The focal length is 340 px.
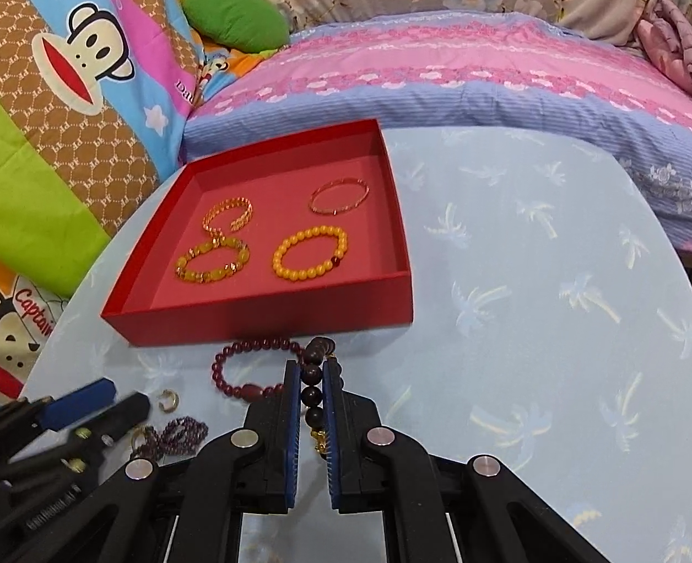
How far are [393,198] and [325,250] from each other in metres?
0.08

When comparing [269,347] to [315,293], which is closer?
[315,293]

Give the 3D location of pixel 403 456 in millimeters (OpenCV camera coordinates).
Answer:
(14, 40, 71)

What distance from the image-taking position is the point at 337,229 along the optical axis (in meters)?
0.29

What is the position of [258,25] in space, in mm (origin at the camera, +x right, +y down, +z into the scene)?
(-230, -746, 761)

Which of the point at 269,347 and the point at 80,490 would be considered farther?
the point at 269,347

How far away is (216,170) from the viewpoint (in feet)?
1.27

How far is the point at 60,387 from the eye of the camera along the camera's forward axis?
0.788 feet

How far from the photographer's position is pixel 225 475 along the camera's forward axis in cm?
6.1

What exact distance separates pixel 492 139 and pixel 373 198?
0.608ft

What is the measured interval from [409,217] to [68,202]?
1.410 ft

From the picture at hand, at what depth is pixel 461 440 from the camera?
0.17 meters

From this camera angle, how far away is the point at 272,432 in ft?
0.27

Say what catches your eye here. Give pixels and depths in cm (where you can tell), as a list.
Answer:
- black bead bracelet [312,391]
- round table [557,358]: 18.6 cm

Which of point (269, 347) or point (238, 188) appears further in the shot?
point (238, 188)

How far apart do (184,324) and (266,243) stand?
0.12m

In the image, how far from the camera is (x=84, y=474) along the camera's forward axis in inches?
3.54

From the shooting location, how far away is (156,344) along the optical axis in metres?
0.25
